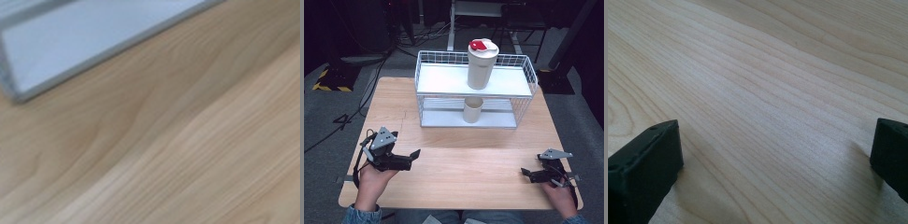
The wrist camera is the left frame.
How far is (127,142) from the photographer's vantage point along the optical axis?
27.9 cm

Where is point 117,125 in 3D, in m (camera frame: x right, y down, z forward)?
(-0.025, 0.010, 0.288)

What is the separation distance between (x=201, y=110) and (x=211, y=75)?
0.138ft

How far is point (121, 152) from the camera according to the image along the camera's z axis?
0.273 meters

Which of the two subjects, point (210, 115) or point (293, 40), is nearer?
point (210, 115)

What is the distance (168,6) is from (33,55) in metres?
0.140

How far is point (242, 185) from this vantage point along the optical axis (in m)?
0.263

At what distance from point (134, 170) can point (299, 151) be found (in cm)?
12.6

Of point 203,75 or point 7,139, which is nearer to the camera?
point 7,139

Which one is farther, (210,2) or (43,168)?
(210,2)

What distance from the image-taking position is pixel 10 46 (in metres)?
0.315

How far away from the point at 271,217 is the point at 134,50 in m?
0.183

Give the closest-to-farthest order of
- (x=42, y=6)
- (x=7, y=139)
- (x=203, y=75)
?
1. (x=7, y=139)
2. (x=203, y=75)
3. (x=42, y=6)

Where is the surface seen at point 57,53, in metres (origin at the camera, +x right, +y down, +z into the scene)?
(-0.078, -0.049, 0.313)

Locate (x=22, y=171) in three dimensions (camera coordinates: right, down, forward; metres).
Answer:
(-0.088, 0.042, 0.260)

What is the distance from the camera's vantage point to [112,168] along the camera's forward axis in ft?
0.870

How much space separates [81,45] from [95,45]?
1.2 cm

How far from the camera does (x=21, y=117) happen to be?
288 millimetres

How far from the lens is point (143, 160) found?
27.1 centimetres

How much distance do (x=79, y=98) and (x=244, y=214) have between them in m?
0.153

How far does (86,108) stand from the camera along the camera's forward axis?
297mm

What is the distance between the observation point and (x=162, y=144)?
280 mm

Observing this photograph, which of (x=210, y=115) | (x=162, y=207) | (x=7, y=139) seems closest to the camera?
(x=162, y=207)
